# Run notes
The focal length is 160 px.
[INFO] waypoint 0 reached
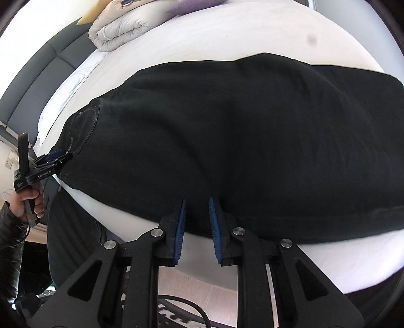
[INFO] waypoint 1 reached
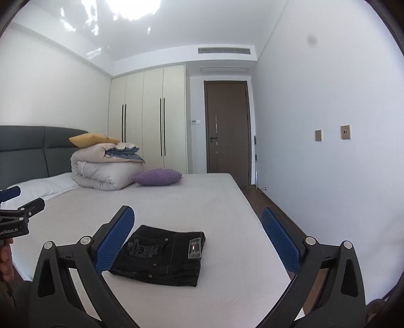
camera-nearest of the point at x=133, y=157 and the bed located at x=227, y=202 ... bed located at x=227, y=202
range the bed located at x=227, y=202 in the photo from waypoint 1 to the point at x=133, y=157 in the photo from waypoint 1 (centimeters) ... 110
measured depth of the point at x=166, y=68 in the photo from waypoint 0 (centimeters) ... 20
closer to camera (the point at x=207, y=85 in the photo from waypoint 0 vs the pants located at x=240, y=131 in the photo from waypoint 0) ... pants located at x=240, y=131 in the photo from waypoint 0
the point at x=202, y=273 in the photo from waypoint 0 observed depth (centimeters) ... 10
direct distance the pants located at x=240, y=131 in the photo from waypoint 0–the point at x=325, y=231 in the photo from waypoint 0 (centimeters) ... 11
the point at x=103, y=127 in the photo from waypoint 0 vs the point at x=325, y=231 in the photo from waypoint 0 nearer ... point at x=325, y=231 in the photo from waypoint 0
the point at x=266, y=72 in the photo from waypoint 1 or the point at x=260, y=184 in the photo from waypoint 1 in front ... point at x=266, y=72 in the photo from waypoint 1
